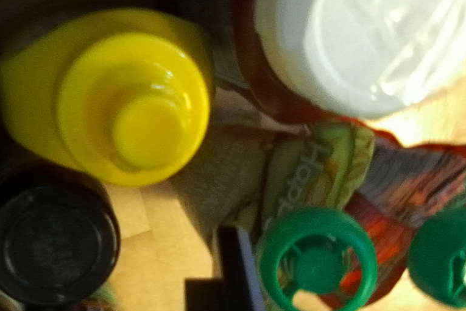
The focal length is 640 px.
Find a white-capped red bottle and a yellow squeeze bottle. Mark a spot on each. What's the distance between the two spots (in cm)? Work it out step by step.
White-capped red bottle: at (366, 12), depth ~ 15.7 cm
Yellow squeeze bottle: at (136, 111), depth ~ 14.7 cm
Offset in the image plane ~ 6.1 cm
Depth offset = 15.7 - 14.7 = 1.0 cm
Straight-line distance = sqrt(offset in the image plane**2 + depth offset**2) = sqrt(6.1**2 + 1.0**2) = 6.2 cm
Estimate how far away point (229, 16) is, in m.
0.190
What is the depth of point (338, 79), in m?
0.162
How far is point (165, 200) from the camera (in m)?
0.327
